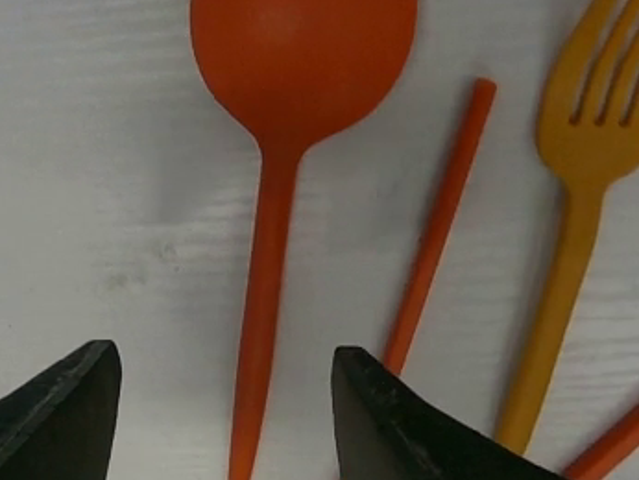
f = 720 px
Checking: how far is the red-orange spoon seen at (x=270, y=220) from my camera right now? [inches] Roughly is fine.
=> 6 inches
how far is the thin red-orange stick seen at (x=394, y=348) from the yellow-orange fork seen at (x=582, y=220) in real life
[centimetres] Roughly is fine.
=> 5 centimetres
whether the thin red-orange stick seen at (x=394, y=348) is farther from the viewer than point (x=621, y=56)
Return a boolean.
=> True
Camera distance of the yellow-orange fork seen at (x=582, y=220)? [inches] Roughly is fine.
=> 6 inches
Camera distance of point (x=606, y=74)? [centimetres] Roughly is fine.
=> 14 centimetres
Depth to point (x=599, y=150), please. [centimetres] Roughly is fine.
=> 15 centimetres
